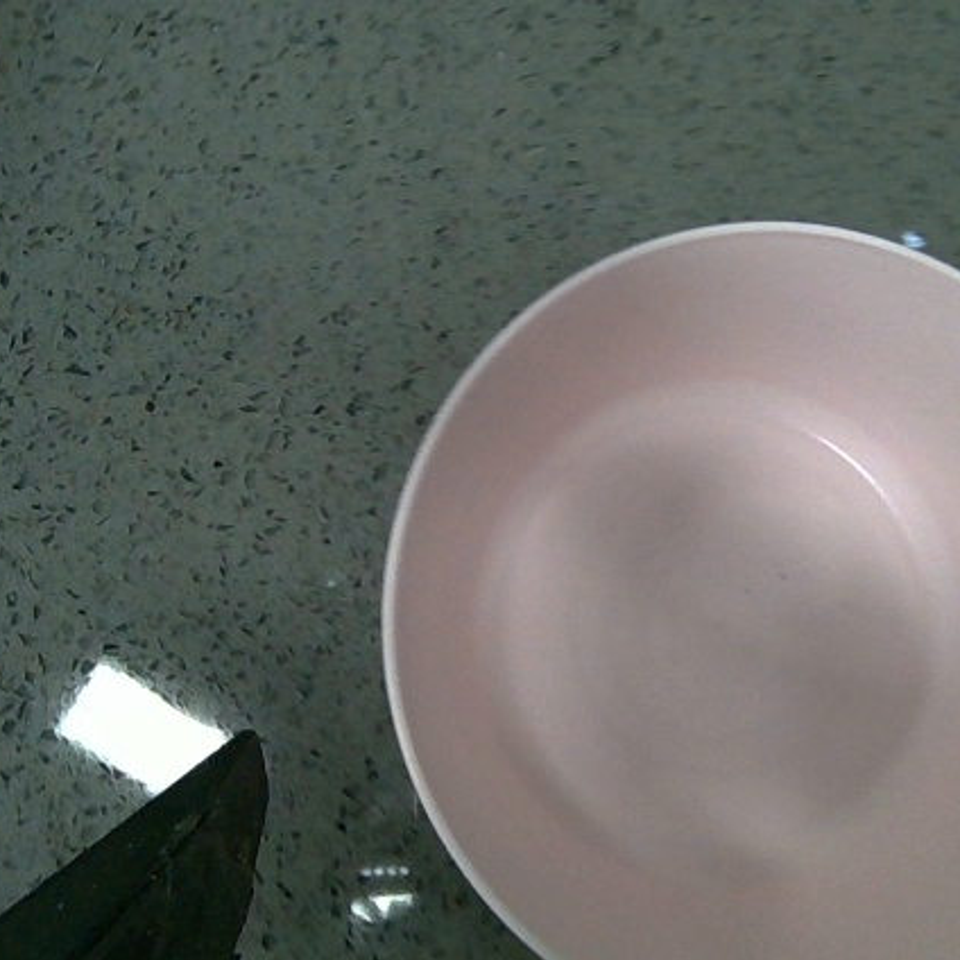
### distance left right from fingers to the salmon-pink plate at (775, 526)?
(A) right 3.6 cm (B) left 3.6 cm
A

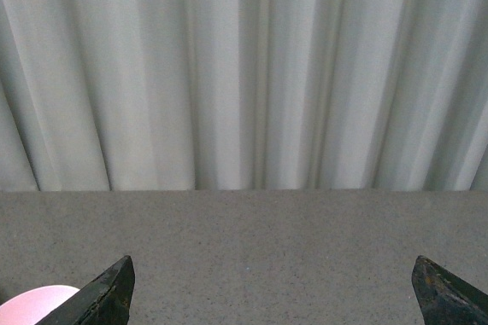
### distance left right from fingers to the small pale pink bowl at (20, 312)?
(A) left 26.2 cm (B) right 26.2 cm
A

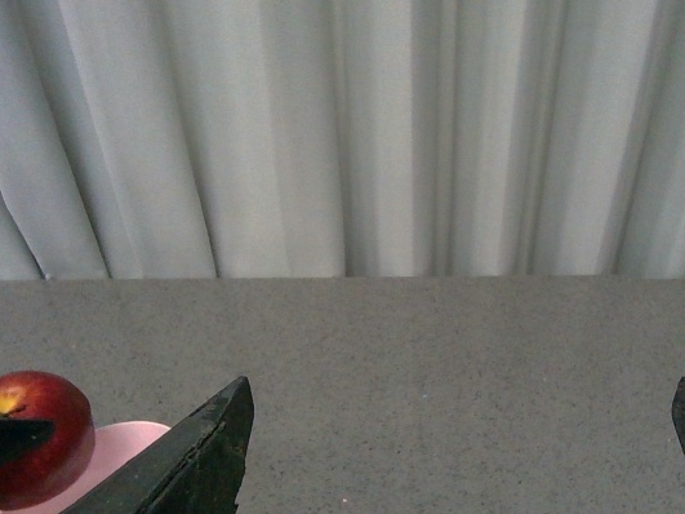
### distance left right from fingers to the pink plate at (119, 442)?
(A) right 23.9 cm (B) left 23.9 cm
B

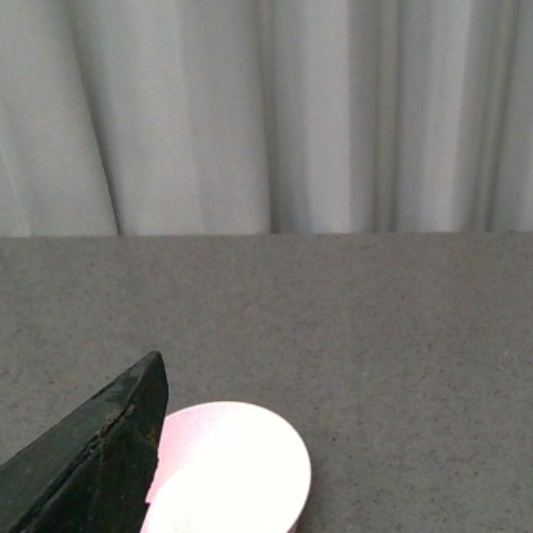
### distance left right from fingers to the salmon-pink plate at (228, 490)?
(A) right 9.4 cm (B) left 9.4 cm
B

